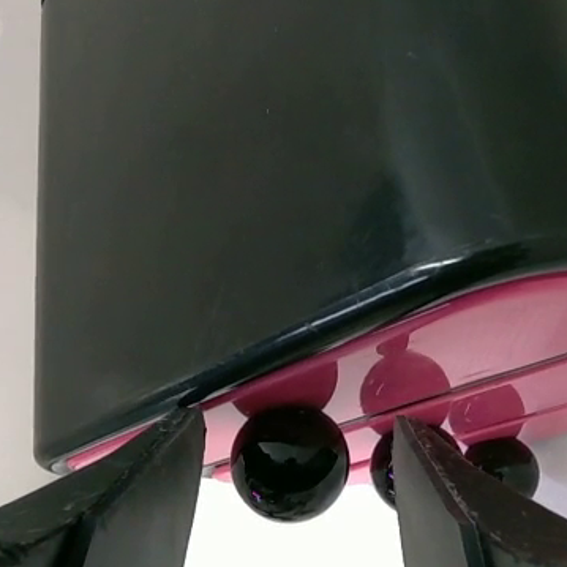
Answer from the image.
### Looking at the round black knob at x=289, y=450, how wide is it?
3.0 cm

